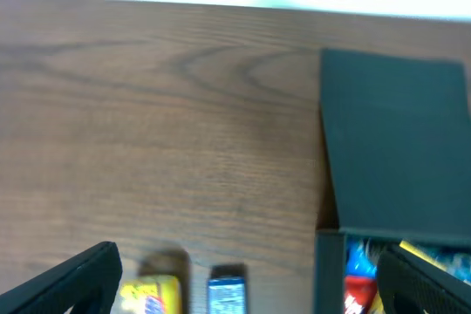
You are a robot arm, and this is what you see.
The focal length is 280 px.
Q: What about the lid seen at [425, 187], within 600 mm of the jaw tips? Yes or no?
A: yes
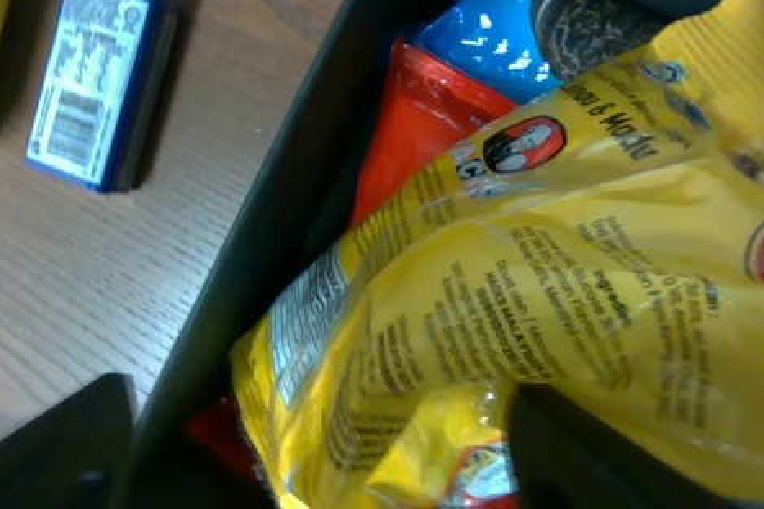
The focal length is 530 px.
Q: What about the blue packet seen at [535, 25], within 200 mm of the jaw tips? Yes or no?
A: yes
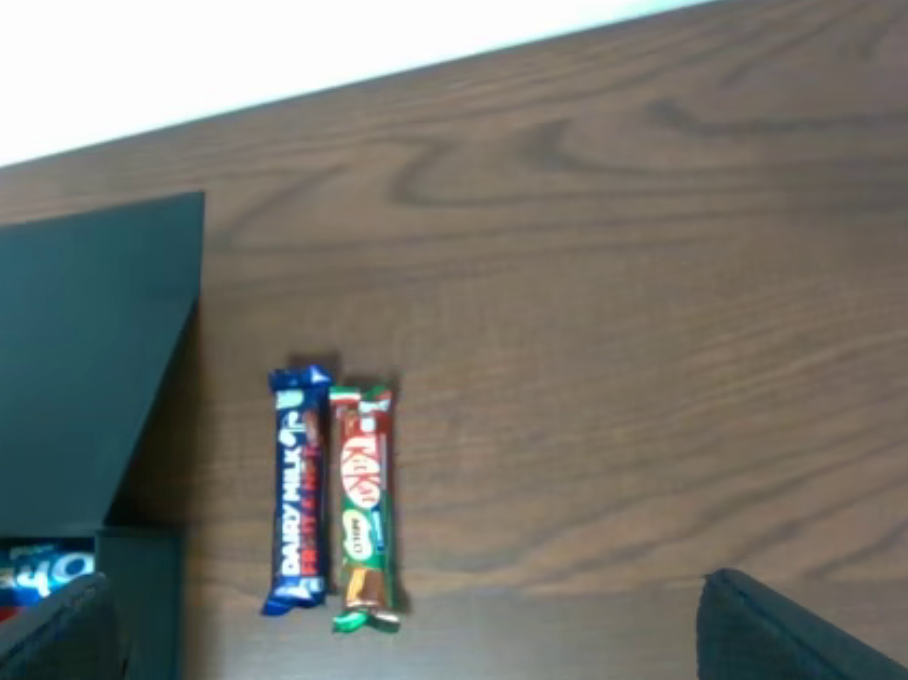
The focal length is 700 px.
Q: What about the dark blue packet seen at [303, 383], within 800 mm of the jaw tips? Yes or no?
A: yes
